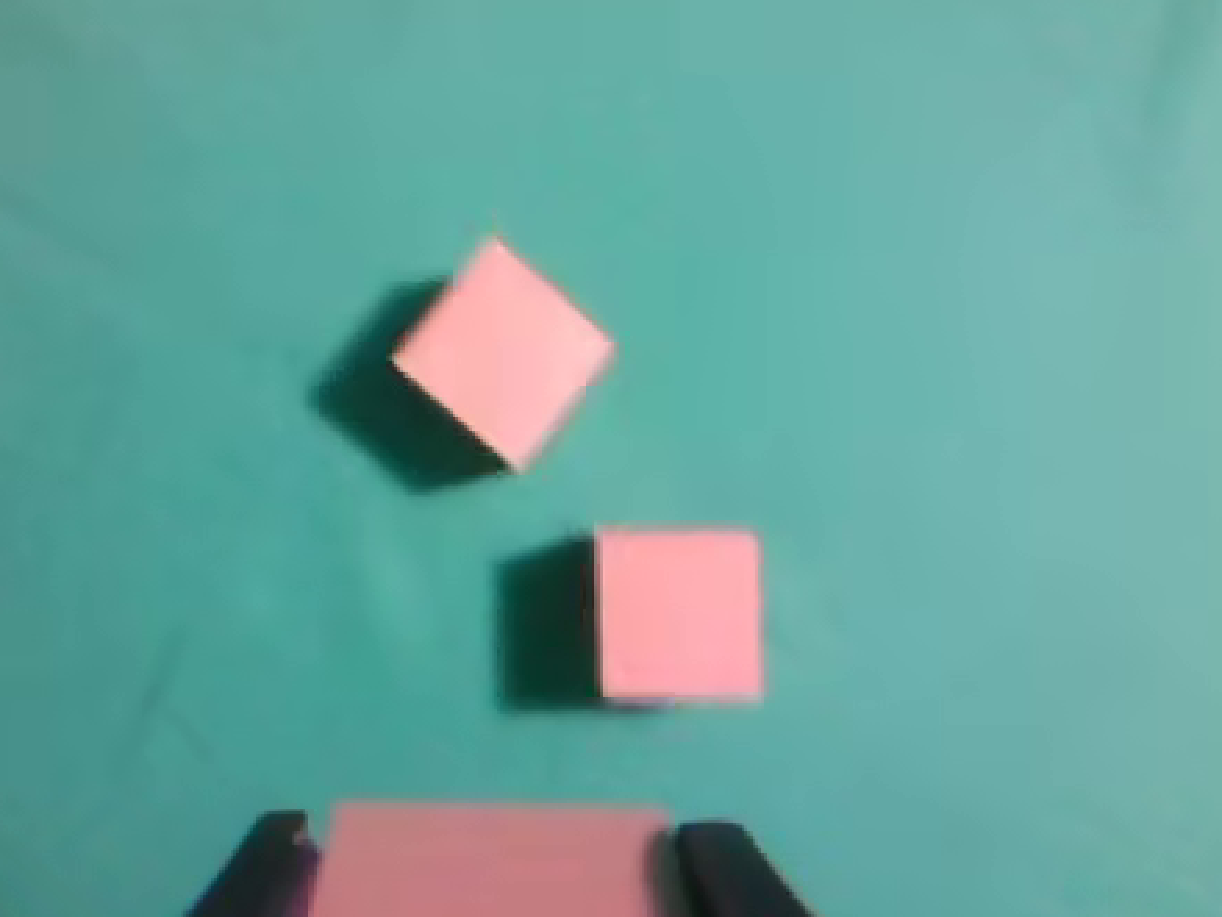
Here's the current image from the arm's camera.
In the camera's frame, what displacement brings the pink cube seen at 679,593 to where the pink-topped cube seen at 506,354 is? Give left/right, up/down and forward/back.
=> 0.033 metres left / 0.045 metres up / 0.003 metres back.
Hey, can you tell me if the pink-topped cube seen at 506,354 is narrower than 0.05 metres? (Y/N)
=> Y.
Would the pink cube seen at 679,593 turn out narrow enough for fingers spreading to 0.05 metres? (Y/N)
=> Y.
